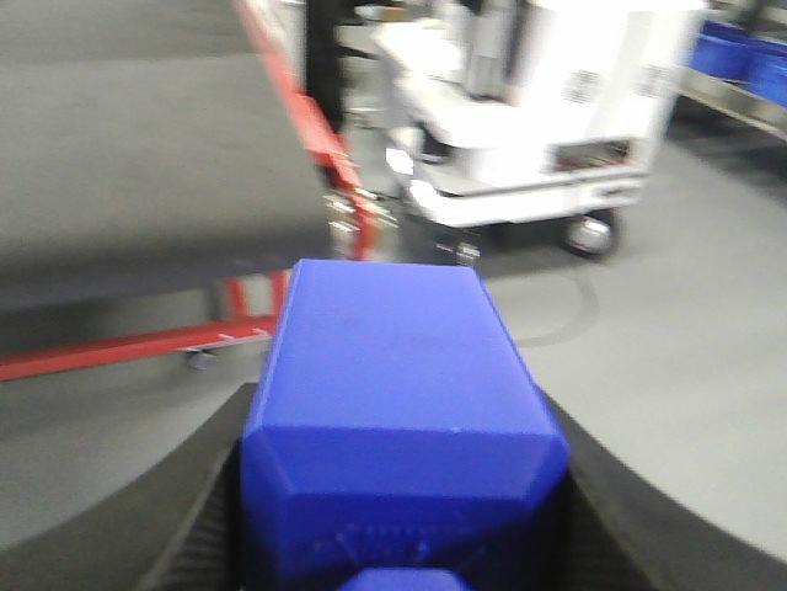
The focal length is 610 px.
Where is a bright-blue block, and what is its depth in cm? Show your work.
Position in the image: (402, 440)
Opposite edges: (246, 424), (555, 424)
Size in the image = 555 - 246 = 309 px
Actual size ≈ 4.5 cm
Depth = focal length * actual size / size in the image = 610 * 4.5 / 309 = 8.9 cm
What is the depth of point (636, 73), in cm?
172.7
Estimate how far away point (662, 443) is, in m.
1.466
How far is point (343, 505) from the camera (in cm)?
8.4
